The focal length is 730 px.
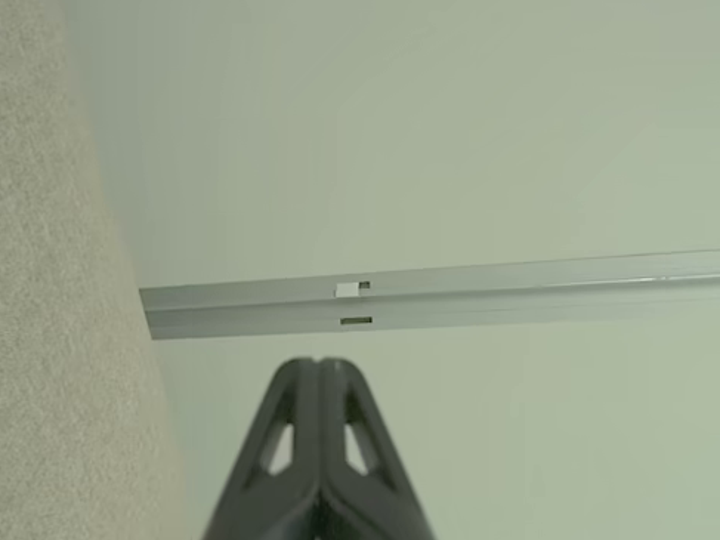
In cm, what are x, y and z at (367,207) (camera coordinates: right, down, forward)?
(0.7, -6.0, 72.1)

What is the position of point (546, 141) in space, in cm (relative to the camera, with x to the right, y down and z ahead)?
(16.8, -11.6, 68.9)

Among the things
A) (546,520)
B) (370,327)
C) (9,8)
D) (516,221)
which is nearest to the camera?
(9,8)

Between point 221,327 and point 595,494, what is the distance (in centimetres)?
49.4

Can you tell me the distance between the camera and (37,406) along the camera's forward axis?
0.889 ft

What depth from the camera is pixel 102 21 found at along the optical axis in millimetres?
647

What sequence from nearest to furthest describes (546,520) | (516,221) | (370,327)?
(516,221)
(370,327)
(546,520)

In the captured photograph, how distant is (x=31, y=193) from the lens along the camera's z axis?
284 mm

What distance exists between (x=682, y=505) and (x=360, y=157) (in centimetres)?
57.9

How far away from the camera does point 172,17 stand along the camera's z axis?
64.6 cm

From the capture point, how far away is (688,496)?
2.859ft

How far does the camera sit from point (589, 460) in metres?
0.854

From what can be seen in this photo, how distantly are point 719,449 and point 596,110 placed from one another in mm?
432

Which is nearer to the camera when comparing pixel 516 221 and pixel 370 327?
pixel 516 221

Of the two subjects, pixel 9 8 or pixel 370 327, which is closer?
pixel 9 8

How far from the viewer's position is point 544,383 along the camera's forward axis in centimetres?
81.2

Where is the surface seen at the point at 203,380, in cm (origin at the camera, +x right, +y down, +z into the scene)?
(-18.4, 13.0, 82.9)

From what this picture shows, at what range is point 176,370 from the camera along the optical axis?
2.700 ft

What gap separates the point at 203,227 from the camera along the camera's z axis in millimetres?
734

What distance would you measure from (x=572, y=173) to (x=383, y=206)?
6.96 inches

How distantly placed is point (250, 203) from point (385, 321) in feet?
0.637

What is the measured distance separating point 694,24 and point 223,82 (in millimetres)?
403
